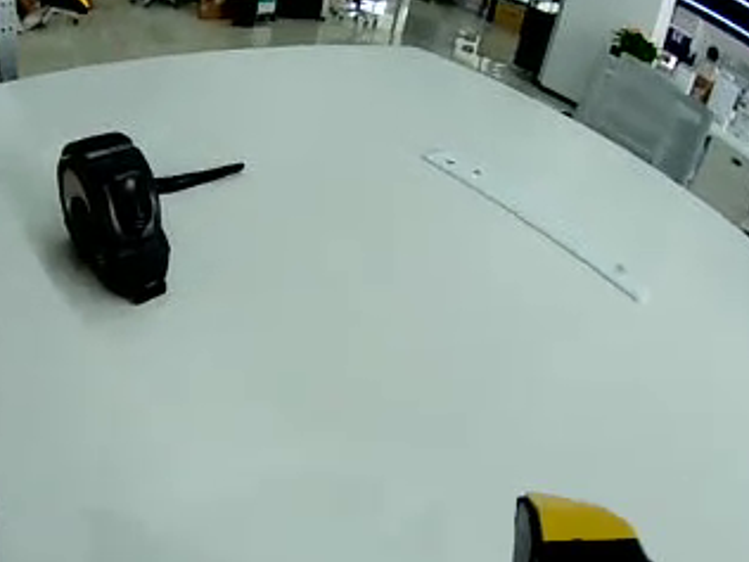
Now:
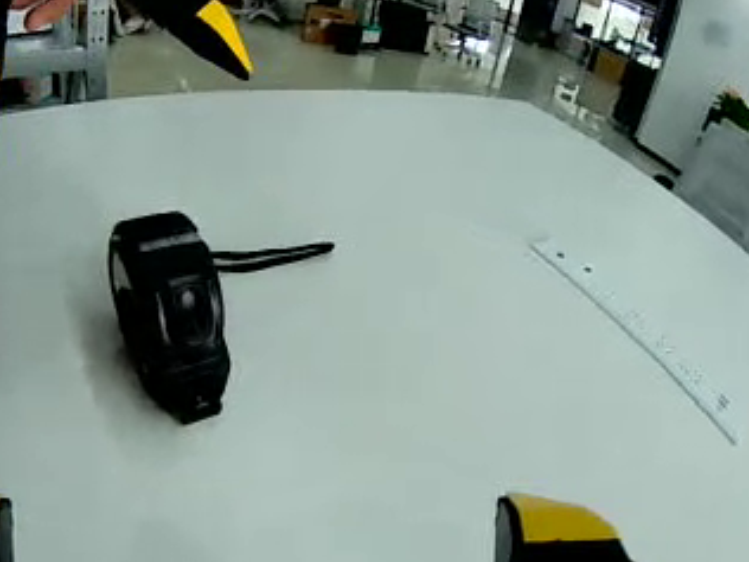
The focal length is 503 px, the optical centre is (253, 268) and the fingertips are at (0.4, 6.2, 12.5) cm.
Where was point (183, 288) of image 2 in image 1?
[126, 178]
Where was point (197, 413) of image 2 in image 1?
[147, 293]
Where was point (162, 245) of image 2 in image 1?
[105, 152]
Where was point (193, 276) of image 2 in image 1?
[133, 171]
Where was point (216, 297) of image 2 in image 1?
[153, 192]
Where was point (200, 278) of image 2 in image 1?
[139, 173]
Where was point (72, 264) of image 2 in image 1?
[21, 207]
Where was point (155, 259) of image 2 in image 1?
[101, 163]
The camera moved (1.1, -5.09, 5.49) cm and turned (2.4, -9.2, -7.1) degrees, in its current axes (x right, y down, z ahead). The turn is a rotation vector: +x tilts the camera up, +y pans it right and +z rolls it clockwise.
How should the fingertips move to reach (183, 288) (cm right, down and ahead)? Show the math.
In image 1: (126, 178)
Lens distortion: small
Corrected for the turn = (126, 178) rotated by (-2.4, 9.2, 7.1) degrees = (220, 192)
Shift in y = 192 − 288 = -96 px
Pixels from centre = 192 − 268 = -76 px
Depth = (focal length × move down − pixels from centre × move ahead) ÷ shift = (503 × (-5.09) − (-76) × 5.49) ÷ (-96) = (-2560.27 − (-417.24)) ÷ (-96) = -2143.03 ÷ (-96) = 22.3 cm
Right of the camera = (x − centre x) × depth ÷ focal length = (183 − 253) × 22.3 ÷ 503 = -3.1 cm
Down from the camera = (y − centre y) × depth ÷ focal length = (288 − 268) × 22.3 ÷ 503 = 0.9 cm
Offset = (right, down, depth) − fingertips = (-3.1, 0.9, 22.3) − (0.4, 6.2, 12.5) = (-3.5, -5.3, 9.8) cm
Between the fingers? no
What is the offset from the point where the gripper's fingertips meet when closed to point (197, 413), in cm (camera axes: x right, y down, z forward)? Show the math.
In image 1: (147, 293)
Lens distortion: small
Corrected for the turn = (147, 293) rotated by (-2.4, 9.2, 7.1) degrees = (225, 305)
Shift in y = 305 − 413 = -108 px
Pixels from centre = 305 − 268 = 37 px
Depth = (focal length × move down − pixels from centre × move ahead) ÷ shift = (503 × (-5.09) − 37 × 5.49) ÷ (-108) = (-2560.27 − 203.13) ÷ (-108) = -2763.4 ÷ (-108) = 25.6 cm
Right of the camera ≈ -2.9 cm
Down from the camera ≈ 7.6 cm
Offset = (right, down, depth) − fingertips = (-2.9, 7.6, 25.6) − (0.4, 6.2, 12.5) = (-3.3, 1.4, 13.1) cm
Between the fingers? no
